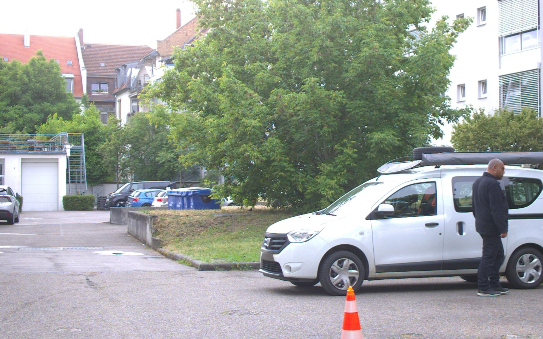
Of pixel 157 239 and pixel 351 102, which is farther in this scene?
pixel 157 239

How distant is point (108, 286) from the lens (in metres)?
15.2

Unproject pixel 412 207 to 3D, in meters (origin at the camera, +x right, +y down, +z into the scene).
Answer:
(2.17, 0.63, 14.76)

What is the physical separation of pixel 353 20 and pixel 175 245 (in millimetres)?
7863

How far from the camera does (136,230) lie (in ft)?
99.9

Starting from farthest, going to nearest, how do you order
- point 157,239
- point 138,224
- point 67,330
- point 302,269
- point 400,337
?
point 138,224
point 157,239
point 302,269
point 67,330
point 400,337

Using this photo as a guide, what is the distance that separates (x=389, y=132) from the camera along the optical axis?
24017 mm

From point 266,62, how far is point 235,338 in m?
17.4

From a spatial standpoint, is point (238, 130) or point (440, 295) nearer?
point (440, 295)

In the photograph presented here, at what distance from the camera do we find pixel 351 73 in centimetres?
2570

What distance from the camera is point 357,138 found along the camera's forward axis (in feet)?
79.6

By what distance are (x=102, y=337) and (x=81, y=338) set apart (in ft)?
0.67

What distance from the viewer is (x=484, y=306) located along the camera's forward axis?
39.3 ft

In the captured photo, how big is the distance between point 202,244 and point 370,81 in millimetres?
5769

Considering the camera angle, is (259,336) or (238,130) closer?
(259,336)

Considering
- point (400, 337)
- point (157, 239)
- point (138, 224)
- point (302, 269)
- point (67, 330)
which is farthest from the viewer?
point (138, 224)

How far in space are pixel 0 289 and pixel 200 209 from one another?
1781 centimetres

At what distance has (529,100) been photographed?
3786 cm

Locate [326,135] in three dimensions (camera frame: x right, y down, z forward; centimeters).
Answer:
(145, -77, 2482)

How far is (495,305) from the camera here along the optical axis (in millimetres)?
12212

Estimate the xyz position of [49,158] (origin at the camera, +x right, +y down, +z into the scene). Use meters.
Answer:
(-14.86, -0.55, 65.48)

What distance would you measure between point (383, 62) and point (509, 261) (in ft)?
35.9

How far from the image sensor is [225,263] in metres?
18.6
